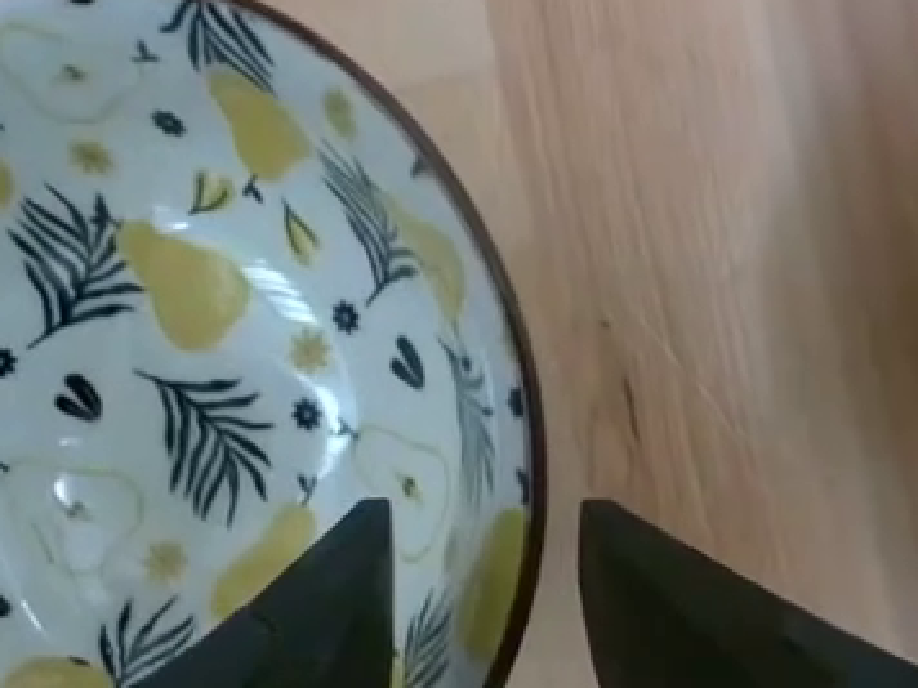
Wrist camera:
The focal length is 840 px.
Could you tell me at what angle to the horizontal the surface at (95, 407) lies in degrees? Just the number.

16

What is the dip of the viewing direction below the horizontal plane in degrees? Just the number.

80

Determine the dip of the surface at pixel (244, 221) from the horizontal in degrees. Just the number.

41

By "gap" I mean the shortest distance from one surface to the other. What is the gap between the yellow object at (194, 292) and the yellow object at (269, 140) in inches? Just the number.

0.7

